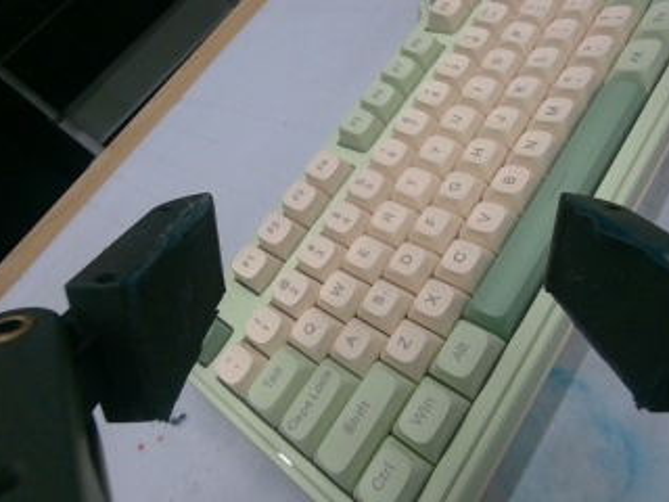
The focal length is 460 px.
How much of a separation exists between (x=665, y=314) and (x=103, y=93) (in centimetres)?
174.4

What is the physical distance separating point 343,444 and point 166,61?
1.74m

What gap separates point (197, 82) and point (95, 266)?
38.6cm

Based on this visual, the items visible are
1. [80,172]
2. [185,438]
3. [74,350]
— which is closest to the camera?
[74,350]

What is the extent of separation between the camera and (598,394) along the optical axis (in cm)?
14.8

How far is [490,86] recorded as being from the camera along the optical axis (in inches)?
8.01

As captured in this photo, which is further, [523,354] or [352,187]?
[352,187]

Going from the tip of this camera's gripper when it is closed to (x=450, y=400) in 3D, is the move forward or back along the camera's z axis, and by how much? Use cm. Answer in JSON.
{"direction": "forward", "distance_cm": 3.5}

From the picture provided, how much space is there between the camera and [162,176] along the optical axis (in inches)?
14.20

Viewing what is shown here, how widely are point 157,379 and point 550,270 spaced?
84mm

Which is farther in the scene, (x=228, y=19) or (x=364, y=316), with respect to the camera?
(x=228, y=19)

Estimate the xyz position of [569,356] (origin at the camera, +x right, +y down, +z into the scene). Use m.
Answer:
(0.085, 0.038, 0.159)

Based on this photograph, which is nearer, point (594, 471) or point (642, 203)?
point (594, 471)

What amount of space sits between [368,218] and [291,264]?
4.0 centimetres

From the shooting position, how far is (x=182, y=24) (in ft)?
5.31

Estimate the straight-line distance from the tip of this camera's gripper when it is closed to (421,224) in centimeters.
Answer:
7.8

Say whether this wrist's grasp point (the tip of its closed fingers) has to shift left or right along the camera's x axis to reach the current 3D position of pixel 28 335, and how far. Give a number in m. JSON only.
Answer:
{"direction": "left", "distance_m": 0.057}

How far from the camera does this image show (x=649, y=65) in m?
0.17

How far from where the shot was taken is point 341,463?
0.484 ft

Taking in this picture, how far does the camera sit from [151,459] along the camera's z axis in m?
0.22

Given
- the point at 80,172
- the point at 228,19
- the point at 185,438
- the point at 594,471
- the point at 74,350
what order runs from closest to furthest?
1. the point at 74,350
2. the point at 594,471
3. the point at 185,438
4. the point at 228,19
5. the point at 80,172

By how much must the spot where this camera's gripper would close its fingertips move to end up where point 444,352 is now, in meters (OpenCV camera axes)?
(0.026, 0.039, 0.045)

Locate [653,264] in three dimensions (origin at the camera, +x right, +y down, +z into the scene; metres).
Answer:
(0.053, 0.002, 0.072)

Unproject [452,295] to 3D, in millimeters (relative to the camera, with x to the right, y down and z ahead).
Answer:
(42, 16, 160)

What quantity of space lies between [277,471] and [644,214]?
0.18 m

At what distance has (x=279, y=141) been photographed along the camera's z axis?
0.31m

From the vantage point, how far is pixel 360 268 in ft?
0.60
